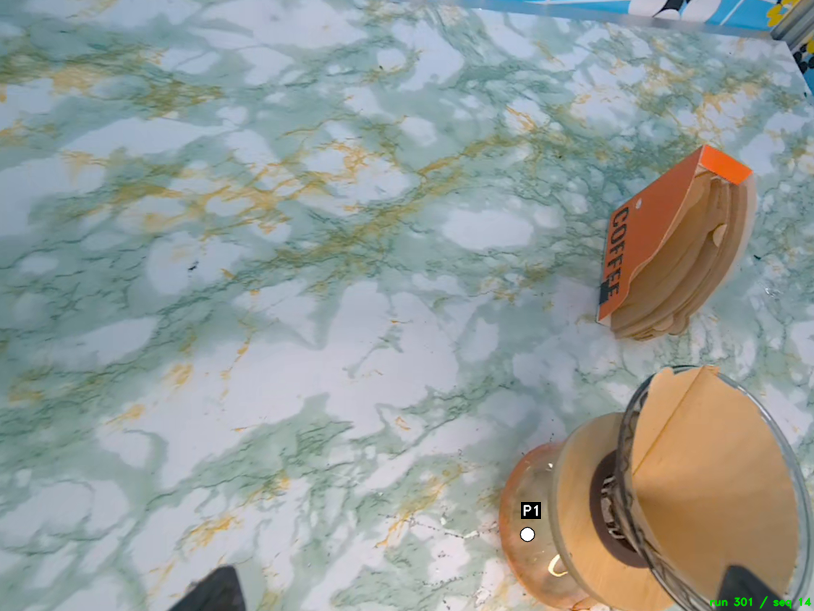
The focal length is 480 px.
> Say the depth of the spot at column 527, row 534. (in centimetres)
approximately 34.7 centimeters
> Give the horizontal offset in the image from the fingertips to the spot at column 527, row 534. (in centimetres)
right: 3.9 centimeters
